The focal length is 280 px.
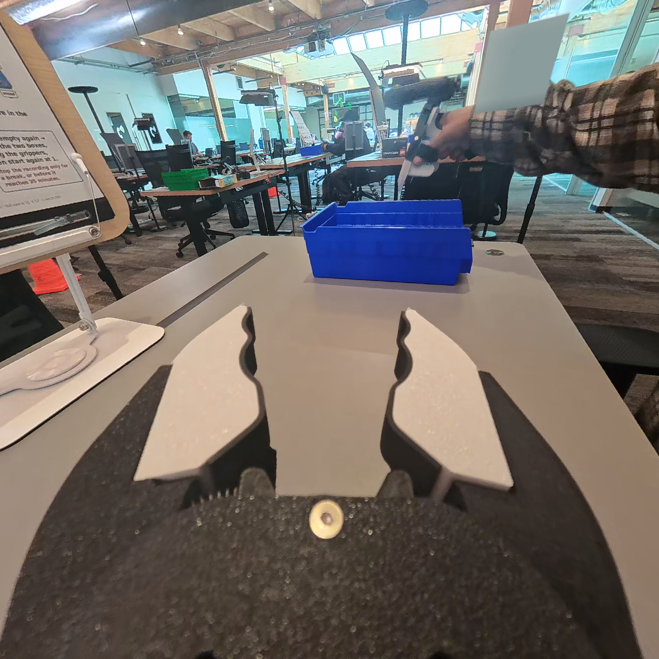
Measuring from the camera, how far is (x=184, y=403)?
2.97 inches

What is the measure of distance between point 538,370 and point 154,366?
464 mm

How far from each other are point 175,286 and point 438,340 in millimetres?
600

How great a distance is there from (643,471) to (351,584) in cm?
30.1

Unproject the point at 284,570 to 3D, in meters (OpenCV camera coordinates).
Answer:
(-0.007, 0.038, 0.043)

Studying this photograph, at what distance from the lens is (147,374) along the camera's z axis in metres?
0.351

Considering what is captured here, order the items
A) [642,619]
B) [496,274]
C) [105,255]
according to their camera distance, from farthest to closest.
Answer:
[105,255], [496,274], [642,619]

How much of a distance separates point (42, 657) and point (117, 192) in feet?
1.599

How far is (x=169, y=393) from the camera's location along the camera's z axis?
7.8 cm

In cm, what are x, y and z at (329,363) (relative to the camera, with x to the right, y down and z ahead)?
(0.0, 4.2, 34.3)

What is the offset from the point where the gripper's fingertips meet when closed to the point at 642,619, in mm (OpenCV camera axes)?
(171, 168, 7)

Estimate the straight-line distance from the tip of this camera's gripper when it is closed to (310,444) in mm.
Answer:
160

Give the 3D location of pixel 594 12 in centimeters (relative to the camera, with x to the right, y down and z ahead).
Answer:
(382.0, -457.8, 398.9)

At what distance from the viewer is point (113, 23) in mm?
3914

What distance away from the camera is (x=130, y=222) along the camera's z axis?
415.6 centimetres

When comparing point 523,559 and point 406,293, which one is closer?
point 523,559

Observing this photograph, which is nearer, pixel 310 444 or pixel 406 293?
pixel 310 444

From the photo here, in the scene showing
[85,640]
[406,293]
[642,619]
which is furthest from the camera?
[406,293]

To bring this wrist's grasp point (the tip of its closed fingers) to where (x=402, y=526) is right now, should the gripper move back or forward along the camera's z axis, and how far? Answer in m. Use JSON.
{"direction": "back", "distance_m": 0.095}

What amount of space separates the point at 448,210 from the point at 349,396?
1.624 ft

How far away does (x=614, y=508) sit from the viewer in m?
0.194

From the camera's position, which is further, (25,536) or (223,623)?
(25,536)

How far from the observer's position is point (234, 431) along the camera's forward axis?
68 millimetres

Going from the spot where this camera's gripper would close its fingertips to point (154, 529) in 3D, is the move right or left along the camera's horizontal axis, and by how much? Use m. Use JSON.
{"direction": "left", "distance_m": 0.029}

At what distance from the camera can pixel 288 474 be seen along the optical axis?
0.232 m

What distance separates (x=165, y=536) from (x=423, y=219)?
0.673 metres

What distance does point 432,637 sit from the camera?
3.8cm
